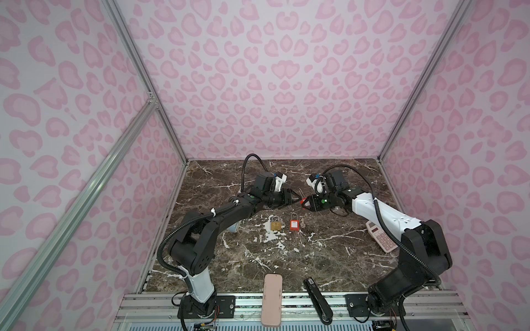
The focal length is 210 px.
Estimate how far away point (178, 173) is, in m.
1.227
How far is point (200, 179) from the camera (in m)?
1.140
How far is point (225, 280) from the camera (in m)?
0.811
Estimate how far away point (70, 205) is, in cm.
57.0
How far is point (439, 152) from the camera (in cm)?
85.8
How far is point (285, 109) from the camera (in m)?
1.031
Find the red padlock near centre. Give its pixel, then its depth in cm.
(294, 224), 94.1 cm
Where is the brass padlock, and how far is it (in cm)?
(275, 224), 94.6 cm
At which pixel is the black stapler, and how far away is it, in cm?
(324, 309), 69.9 cm
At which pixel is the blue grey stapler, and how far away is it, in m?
(232, 229), 0.921 m
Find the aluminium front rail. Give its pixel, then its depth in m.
(427, 308), 0.746 m
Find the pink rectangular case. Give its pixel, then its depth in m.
(272, 304), 0.731 m
